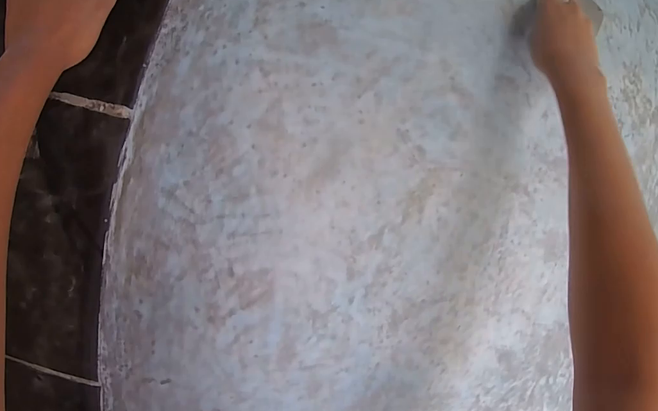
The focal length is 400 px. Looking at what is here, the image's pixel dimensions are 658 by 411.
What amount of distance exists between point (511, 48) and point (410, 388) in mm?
403

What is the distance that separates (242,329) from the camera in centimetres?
34.1

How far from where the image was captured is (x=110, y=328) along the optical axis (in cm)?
30.0

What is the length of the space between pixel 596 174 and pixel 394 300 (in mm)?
228

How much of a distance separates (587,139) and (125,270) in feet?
1.281

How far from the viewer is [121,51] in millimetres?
264

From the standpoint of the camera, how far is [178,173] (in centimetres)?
30.0

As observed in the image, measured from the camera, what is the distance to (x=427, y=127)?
358 millimetres

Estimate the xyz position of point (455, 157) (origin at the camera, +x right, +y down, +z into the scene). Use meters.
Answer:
(0.124, -0.048, 0.374)

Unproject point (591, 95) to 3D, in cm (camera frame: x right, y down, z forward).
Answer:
(21.6, -9.5, 26.8)

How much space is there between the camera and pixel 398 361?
40.5cm

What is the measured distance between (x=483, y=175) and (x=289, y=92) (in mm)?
217

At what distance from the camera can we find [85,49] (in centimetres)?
23.7

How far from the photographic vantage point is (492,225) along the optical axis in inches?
15.98

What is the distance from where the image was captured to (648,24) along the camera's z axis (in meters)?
0.448

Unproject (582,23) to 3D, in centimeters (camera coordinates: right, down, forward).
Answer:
(24.6, -18.5, 30.2)
